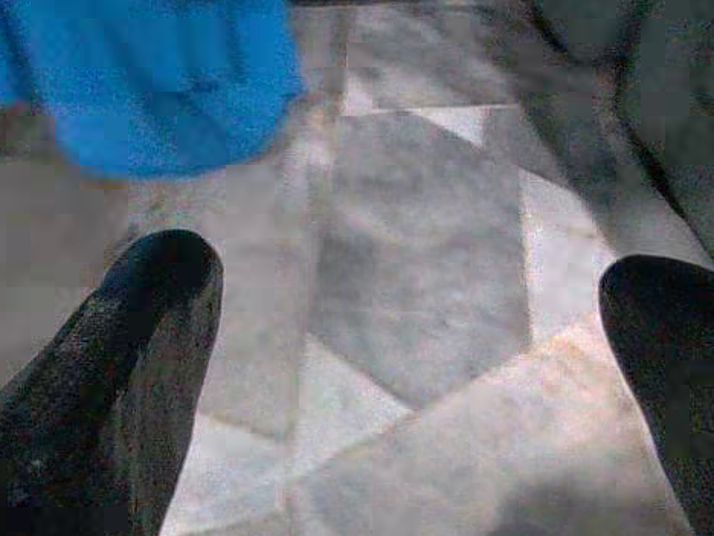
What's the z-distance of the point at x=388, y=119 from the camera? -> about 101.5 centimeters
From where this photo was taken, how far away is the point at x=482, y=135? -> about 101.0 centimeters
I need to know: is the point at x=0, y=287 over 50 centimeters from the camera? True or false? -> true
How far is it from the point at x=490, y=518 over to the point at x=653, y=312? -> about 68.8 centimeters
